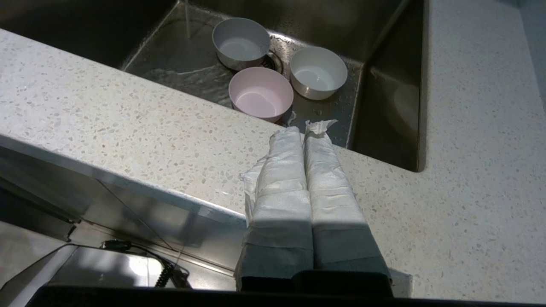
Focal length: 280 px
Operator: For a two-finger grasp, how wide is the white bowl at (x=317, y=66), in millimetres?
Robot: Close to 119 millimetres.
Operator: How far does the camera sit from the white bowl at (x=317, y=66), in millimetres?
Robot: Depth: 609 millimetres.
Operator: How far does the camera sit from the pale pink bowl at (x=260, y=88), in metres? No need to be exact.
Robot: 0.56 metres from the camera.
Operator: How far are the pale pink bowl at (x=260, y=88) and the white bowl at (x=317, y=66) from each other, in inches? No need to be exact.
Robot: approx 6 inches
